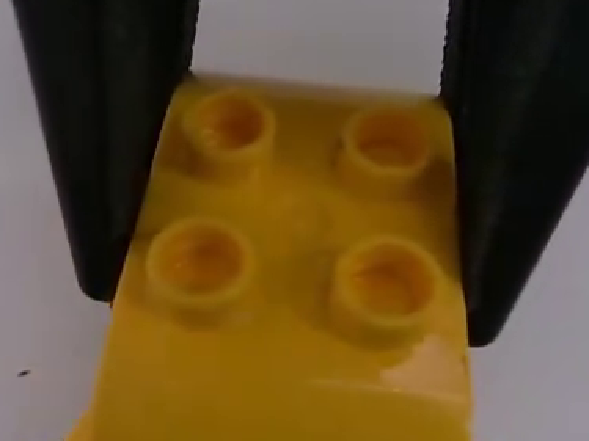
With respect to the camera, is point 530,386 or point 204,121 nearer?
point 204,121

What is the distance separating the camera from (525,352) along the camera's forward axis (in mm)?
120

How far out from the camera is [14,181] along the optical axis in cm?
13.6

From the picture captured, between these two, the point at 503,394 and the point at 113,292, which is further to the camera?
the point at 503,394

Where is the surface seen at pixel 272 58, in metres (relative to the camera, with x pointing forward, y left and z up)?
(0.164, 0.006, 0.042)

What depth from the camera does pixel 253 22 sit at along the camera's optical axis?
172mm

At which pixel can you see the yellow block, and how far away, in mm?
[280, 397], 53 mm

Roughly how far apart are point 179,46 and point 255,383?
40 millimetres

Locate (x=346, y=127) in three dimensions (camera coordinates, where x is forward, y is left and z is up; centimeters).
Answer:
(6.6, -0.5, 1.0)

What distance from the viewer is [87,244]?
62 millimetres

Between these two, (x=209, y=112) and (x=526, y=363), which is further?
(x=526, y=363)

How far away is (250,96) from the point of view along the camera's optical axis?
2.58 inches

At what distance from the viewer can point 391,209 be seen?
0.063 metres

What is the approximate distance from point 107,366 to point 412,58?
5.28 inches

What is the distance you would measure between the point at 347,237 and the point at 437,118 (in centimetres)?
1.8

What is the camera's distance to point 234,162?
0.205 feet

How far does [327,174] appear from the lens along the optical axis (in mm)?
65
